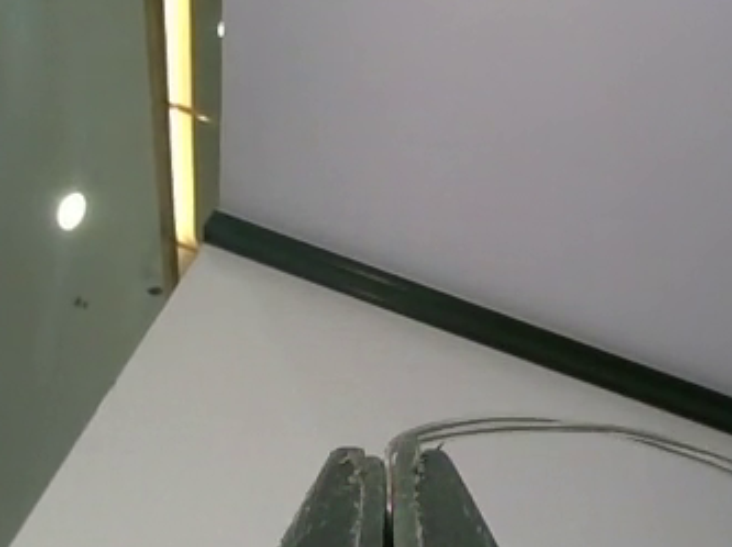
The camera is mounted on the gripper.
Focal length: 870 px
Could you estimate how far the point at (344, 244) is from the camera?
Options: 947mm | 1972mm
947mm
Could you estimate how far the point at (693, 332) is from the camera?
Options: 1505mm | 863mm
863mm
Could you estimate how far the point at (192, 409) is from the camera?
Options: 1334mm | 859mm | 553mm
859mm
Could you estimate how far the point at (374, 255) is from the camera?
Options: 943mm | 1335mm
943mm
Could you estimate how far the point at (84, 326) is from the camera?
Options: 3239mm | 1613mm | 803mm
3239mm
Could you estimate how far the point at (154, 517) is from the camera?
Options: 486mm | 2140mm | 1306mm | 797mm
797mm
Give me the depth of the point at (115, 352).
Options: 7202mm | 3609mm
3609mm
